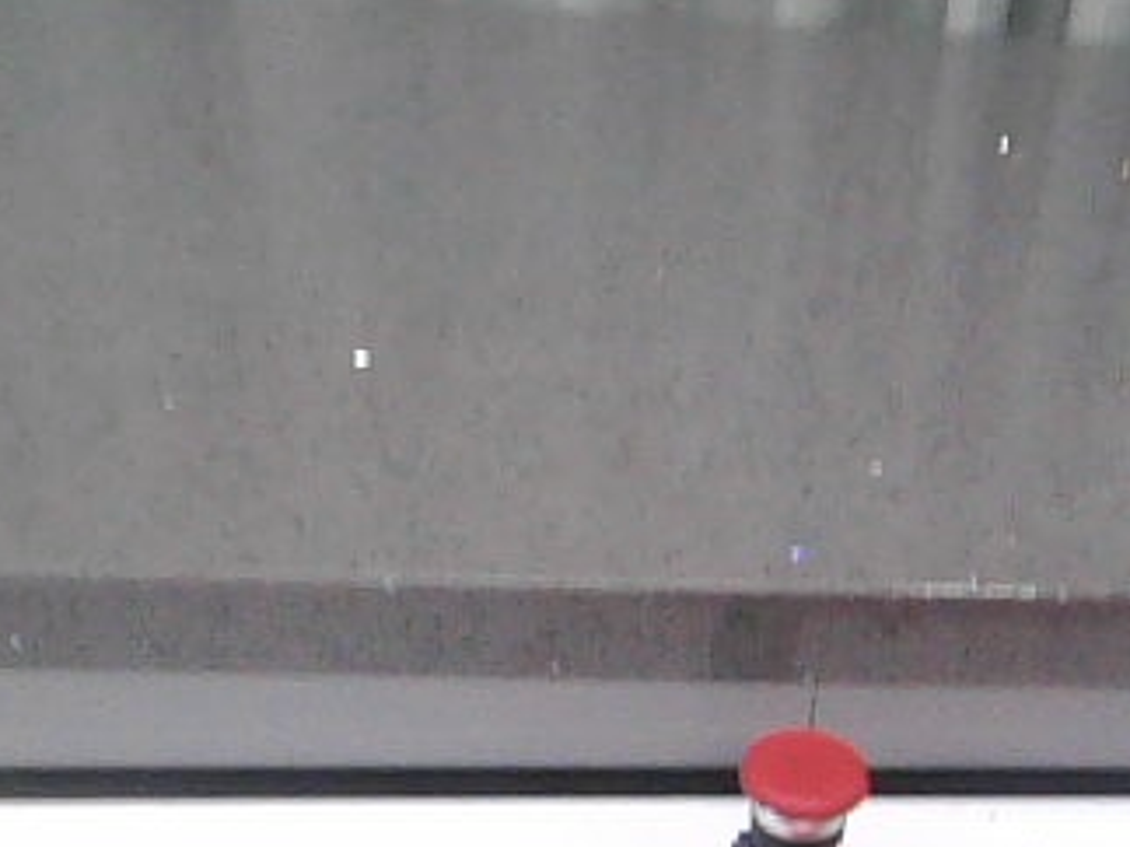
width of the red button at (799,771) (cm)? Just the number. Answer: 3.6
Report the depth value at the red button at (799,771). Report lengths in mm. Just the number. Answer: 504
